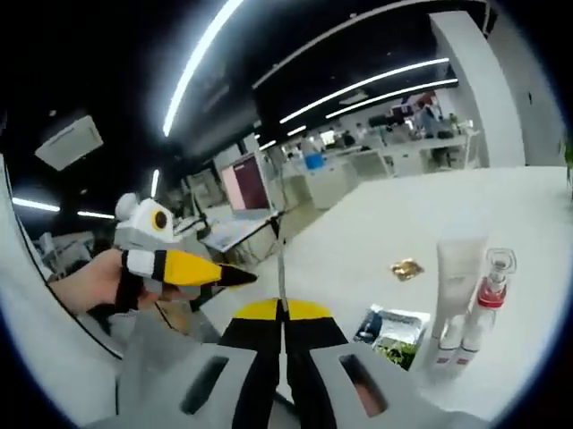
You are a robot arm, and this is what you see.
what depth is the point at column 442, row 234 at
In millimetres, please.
379 millimetres
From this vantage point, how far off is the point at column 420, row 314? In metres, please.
0.229 metres
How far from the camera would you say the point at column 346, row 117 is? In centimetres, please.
398.5 centimetres
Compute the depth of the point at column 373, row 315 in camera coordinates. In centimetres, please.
28.1 centimetres
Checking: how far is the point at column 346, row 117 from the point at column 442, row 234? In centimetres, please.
449.0 centimetres
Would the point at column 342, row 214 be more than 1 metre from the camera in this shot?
no
